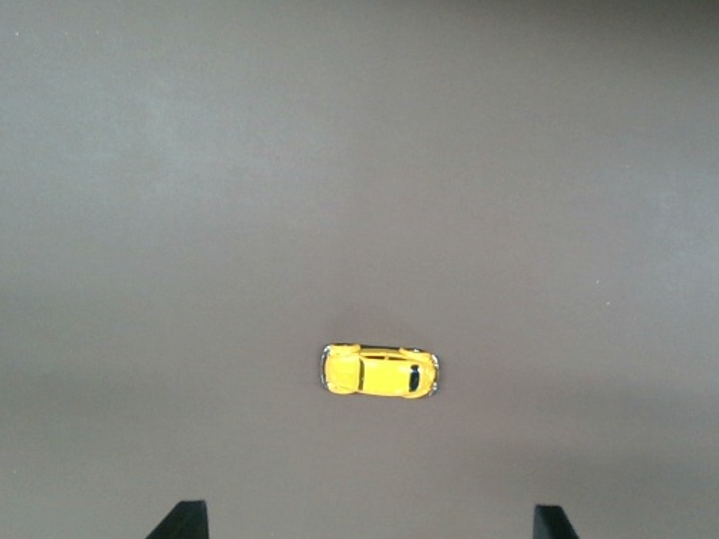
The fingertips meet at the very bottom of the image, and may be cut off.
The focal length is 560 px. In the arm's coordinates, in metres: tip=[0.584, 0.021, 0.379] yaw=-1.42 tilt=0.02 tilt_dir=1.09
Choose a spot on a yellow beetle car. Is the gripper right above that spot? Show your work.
Yellow beetle car: at (380, 372)
Going straight down, the gripper lands at: (403, 336)
Gap right in the image ≈ -0.020 m
Gap up in the image ≈ -0.028 m
Image right, in the arm's axes = (cos(yaw), sin(yaw)) = (cos(-1.42), sin(-1.42)) = (0.150, -0.989)
Image up, in the arm's axes = (-sin(yaw), cos(yaw)) = (0.989, 0.150)
Move = gap right · image right + gap up · image up = -0.020 · (0.150, -0.989) + (-0.028) · (0.989, 0.150) = (-0.031, 0.016) m
Target = tip + move = (0.584, 0.021) + (-0.031, 0.016) = (0.553, 0.037) m
Distance to move = √((-0.031)² + 0.016²) = 0.035 m
Lined up (within 0.02 m)? 0.035 ≥ 0.02, so no
